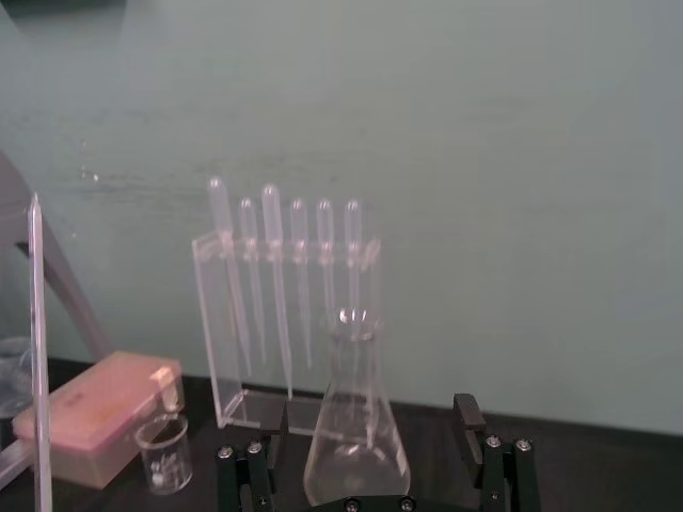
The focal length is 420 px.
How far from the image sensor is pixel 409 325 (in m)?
0.704

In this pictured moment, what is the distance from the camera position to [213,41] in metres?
0.629

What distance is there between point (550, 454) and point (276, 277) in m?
0.290

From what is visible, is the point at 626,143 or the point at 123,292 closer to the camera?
the point at 626,143

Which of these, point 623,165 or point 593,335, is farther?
point 593,335

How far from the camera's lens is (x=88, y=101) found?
2.341 feet

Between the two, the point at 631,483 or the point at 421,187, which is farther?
the point at 421,187

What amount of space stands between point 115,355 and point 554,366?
623mm

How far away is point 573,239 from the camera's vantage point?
599mm

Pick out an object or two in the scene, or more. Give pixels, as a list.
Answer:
- thermometer [38, 353]

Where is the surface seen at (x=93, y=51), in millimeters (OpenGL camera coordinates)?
(-412, 346, -680)

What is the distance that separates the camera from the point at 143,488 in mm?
350

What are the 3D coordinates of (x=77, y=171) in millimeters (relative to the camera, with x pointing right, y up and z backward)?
(-492, 168, -765)

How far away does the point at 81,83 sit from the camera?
2.312 feet

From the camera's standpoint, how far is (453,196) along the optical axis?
0.620 m

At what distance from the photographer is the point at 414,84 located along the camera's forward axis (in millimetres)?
583

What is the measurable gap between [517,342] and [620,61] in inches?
16.29

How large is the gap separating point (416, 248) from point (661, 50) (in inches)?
15.36
